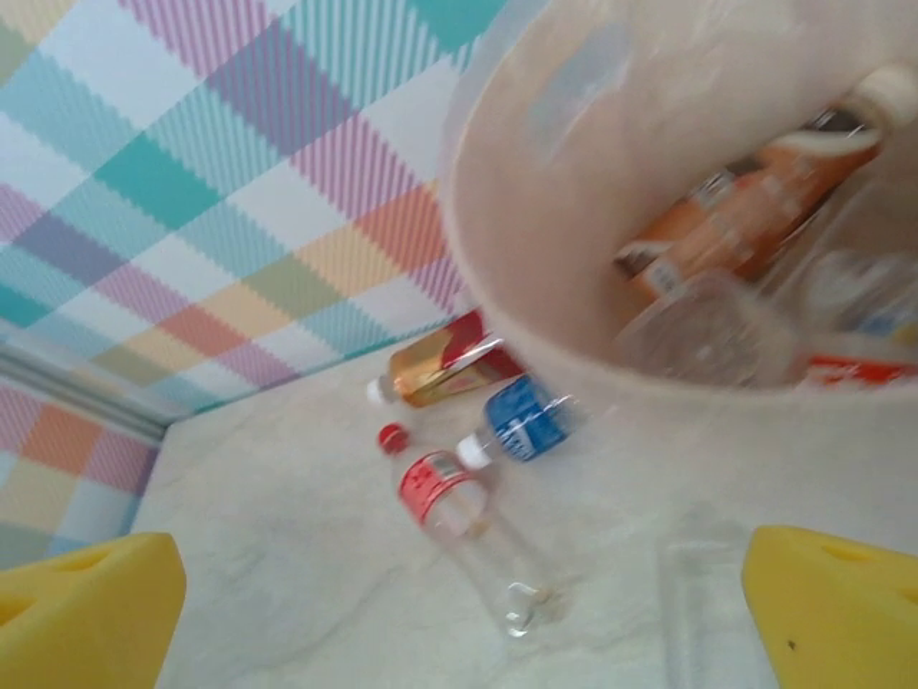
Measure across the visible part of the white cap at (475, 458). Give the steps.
True size ≈ 2.9 cm
Opposite edges: (463, 440), (482, 469)
Apparent size = sqrt((482 - 463)^2 + (469 - 440)^2) = 35 px
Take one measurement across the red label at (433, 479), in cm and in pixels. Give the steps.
True size ≈ 5.9 cm
Opposite edges: (406, 505), (456, 458)
Apparent size = sqrt((456 - 406)^2 + (505 - 458)^2) = 69 px
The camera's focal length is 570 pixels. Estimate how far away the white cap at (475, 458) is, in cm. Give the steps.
Depth = focal length * true size / apparent size = 570 * 2.9 / 35 = 47.2 cm
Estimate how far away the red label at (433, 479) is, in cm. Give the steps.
Depth = focal length * true size / apparent size = 570 * 5.9 / 69 = 48.7 cm
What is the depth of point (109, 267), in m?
0.640
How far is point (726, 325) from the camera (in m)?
0.224
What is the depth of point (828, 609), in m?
0.074
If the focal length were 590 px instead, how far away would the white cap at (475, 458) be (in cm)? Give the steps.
Depth = focal length * true size / apparent size = 590 * 2.9 / 35 = 48.9 cm
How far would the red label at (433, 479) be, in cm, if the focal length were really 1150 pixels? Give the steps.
Depth = focal length * true size / apparent size = 1150 * 5.9 / 69 = 98.3 cm
